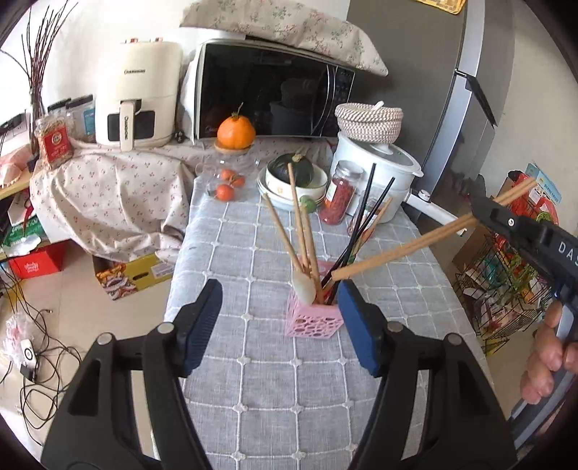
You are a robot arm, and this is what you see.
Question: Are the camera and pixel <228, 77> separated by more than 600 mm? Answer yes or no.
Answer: no

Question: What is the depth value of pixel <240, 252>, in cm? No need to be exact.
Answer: Maybe 40 cm.

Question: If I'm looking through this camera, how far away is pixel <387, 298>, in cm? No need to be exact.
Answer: Looks like 37 cm.

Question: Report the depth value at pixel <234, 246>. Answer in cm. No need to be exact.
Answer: About 41 cm.

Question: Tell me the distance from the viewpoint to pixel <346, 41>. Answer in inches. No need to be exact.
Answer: 17 in, roughly.

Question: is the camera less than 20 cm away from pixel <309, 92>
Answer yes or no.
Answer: no

